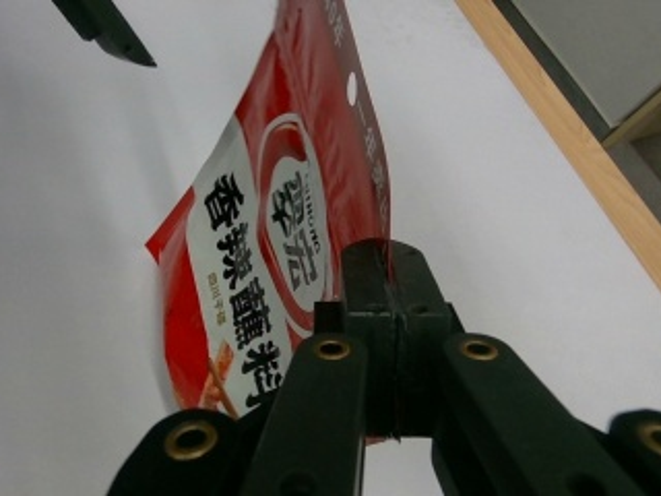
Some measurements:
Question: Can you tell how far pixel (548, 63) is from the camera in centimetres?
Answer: Looks like 148.7 centimetres.

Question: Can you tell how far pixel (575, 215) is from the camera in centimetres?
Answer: Looks like 40.0 centimetres.

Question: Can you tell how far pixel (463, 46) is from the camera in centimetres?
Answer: Looks like 47.7 centimetres.

